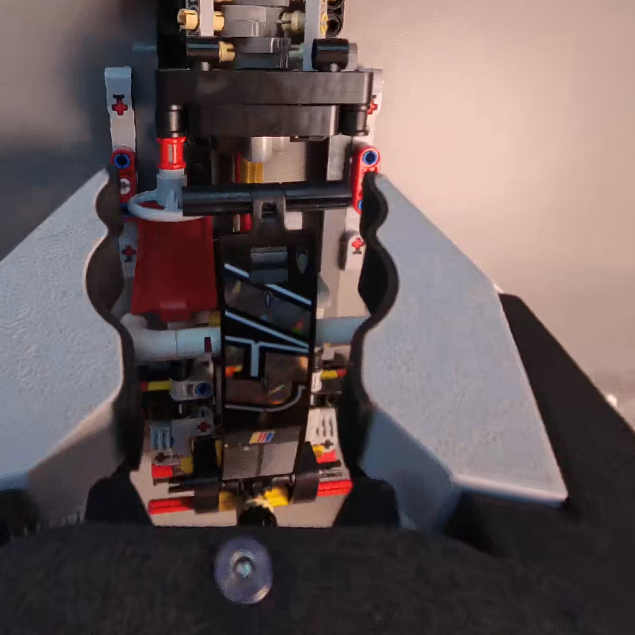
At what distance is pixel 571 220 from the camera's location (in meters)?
0.22

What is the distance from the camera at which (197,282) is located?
13.1 cm

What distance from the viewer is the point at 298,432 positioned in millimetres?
151

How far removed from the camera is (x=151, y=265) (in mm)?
130

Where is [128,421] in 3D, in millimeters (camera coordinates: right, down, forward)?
(-28, 14, 73)

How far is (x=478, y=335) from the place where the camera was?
8.8 centimetres

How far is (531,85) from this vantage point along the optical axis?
7.24 inches

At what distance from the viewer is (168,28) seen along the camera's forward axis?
0.12m

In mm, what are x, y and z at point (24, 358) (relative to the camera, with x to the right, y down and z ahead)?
(-45, 6, 74)

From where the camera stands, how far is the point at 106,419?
0.07 metres

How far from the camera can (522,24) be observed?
171 mm

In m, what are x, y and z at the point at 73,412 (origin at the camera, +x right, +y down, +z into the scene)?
(-0.034, 0.013, 0.068)
